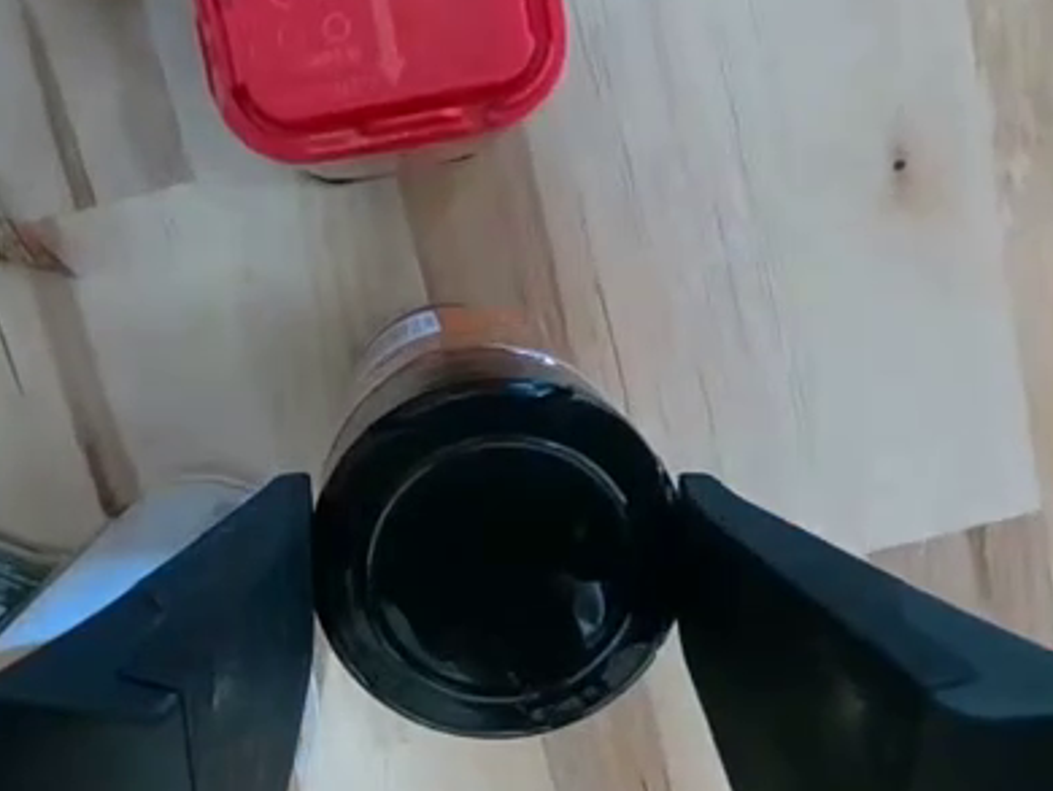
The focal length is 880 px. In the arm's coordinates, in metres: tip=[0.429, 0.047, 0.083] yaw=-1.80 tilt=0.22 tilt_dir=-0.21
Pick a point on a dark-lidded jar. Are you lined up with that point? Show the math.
Dark-lidded jar: at (492, 552)
Spot straight below the gripper: (494, 512)
Error right in the picture ≈ -0.002 m
Error up in the picture ≈ 0.001 m
Picture right, in the arm's axes = (cos(yaw), sin(yaw)) = (cos(-1.80), sin(-1.80)) = (-0.227, -0.974)
Picture up, in the arm's axes = (-sin(yaw), cos(yaw)) = (0.974, -0.227)
Move = error right × picture right + error up × picture up = -0.002 × (-0.227, -0.974) + 0.001 × (0.974, -0.227) = (0.001, 0.002) m
Target = tip + move = (0.429, 0.047) + (0.001, 0.002) = (0.430, 0.049) m
Distance to move = √(0.001² + 0.002²) = 0.002 m
Lined up (within 0.02 m)? 0.002 < 0.02, so yes
